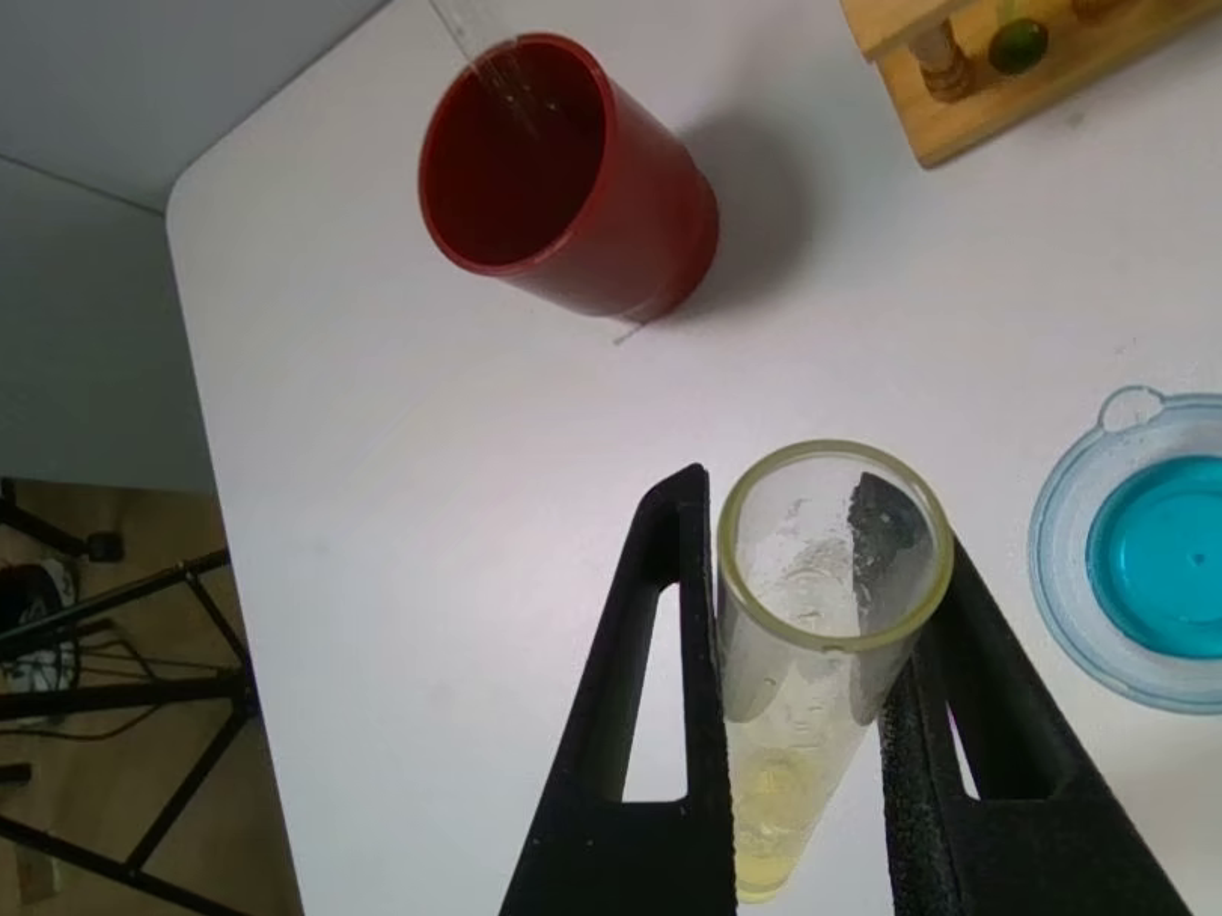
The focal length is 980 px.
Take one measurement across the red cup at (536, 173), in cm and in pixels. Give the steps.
Real size: about 11.2 cm
Edge pixels: (448, 88), (675, 308)
Size in pixels = sqrt((675 - 448)^2 + (308 - 88)^2) = 316 px
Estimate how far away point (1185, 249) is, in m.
0.312
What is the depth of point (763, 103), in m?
0.386
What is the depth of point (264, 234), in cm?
51.6
